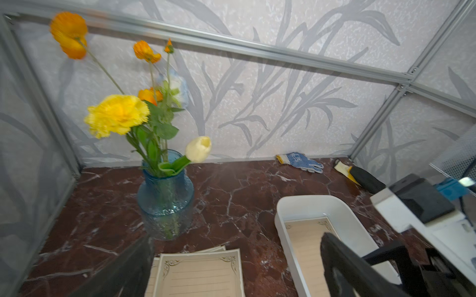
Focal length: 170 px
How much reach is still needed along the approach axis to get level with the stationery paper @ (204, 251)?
19.7 cm
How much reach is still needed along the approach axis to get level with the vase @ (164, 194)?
19.9 cm
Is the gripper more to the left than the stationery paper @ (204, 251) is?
No
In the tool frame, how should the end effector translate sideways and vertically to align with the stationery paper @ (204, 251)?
8.1 cm left and 31.1 cm down
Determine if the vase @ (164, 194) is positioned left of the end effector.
Yes
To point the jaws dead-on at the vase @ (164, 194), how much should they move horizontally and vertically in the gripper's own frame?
14.7 cm left and 14.4 cm down
